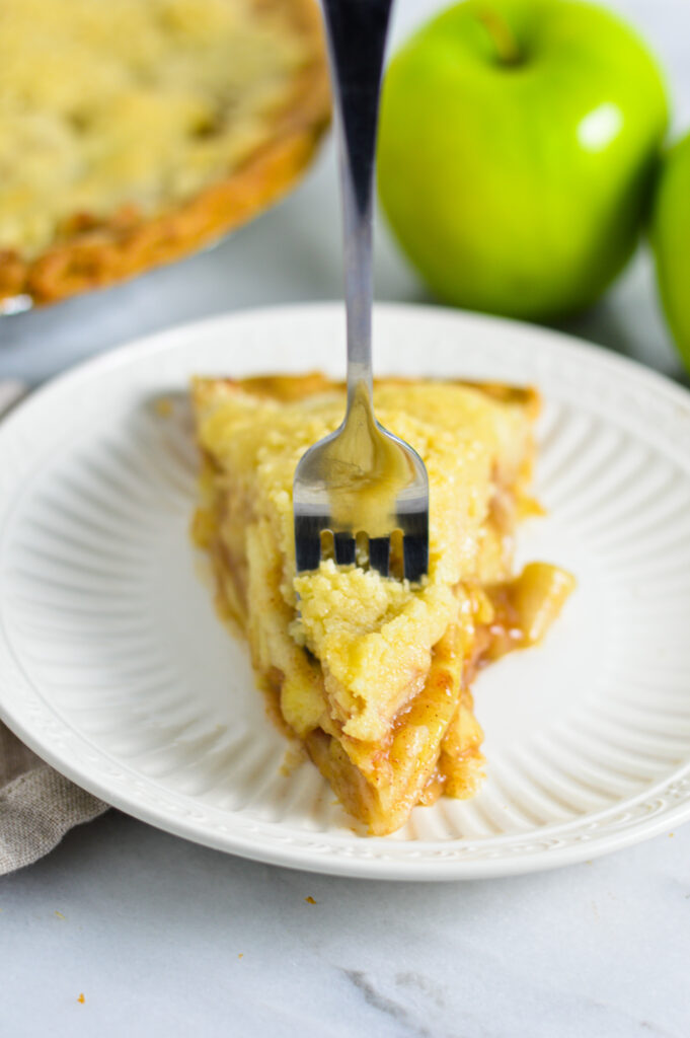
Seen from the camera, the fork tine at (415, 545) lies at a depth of 32.8 centimetres.
